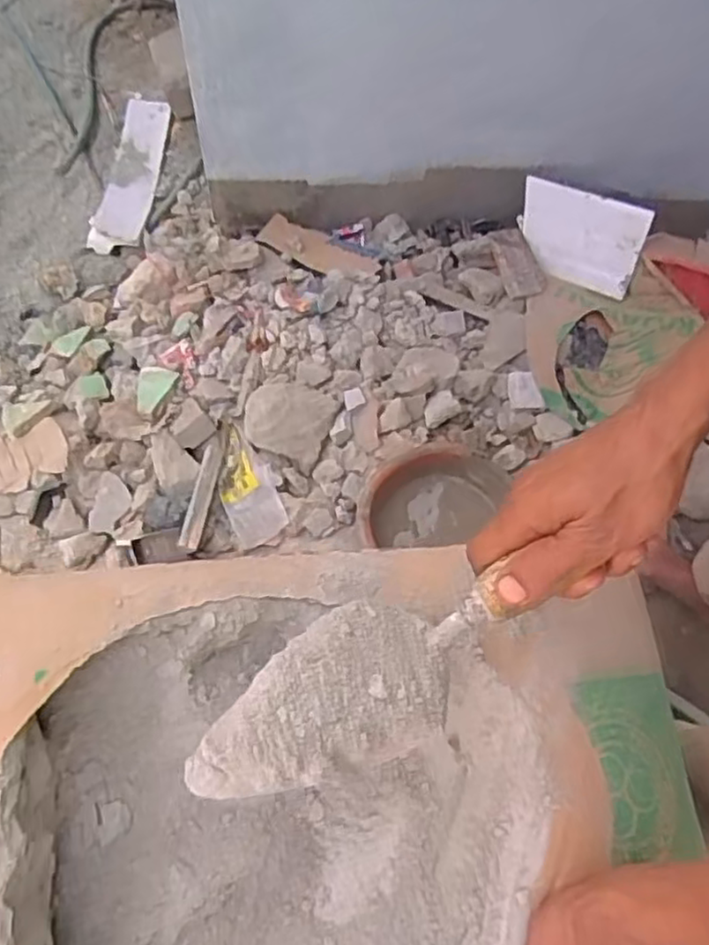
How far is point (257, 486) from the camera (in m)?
1.22
